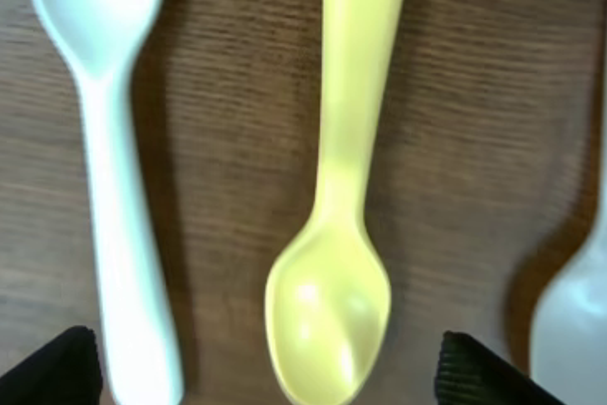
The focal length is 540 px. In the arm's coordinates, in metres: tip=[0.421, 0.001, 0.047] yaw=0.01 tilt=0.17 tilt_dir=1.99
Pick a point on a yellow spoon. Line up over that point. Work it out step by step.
Yellow spoon: pixel (329, 284)
Where the gripper would land: (282, 230)
Gap right in the image: about 0.013 m
Gap up in the image: about -0.009 m
Image right, in the arm's axes = (cos(yaw), sin(yaw)) = (cos(0.01), sin(0.01)) = (1.000, 0.010)
Image up, in the arm's axes = (-sin(yaw), cos(yaw)) = (-0.010, 1.000)
Move = gap right * image right + gap up * image up = 0.013 * (1.000, 0.010) + (-0.009) * (-0.010, 1.000) = (0.013, -0.009) m
New position = tip + move = (0.421, 0.001) + (0.013, -0.009) = (0.434, -0.008) m
Distance to move = sqrt(0.013^2 + (-0.009)^2) = 0.016 m
Lined up already (within 0.02 m)? 0.016 < 0.02, so yes
